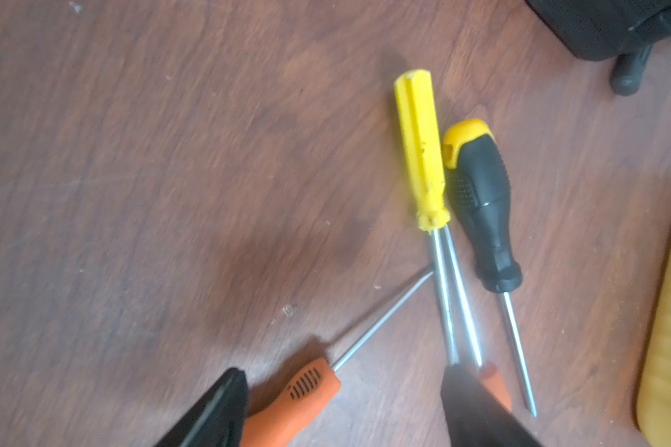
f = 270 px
Project the fingertip-to-black-handled screwdriver at column 476, row 175 vector onto the approach axis: how long is it? -> 6.1 cm
Horizontally speaking, is the orange-handled screwdriver at column 273, row 426 right of the tool tip? Answer yes or no. -> no
lateral delta fingertips to the black-handled screwdriver at column 476, row 175 -> right 6.1 cm
Say the depth of the orange-handled screwdriver at column 273, row 426. -> 11.2 cm
Where does the orange-handled screwdriver at column 273, row 426 lie vertically with respect to the gripper's line of approach, according to the wrist camera? -> down 3.4 cm
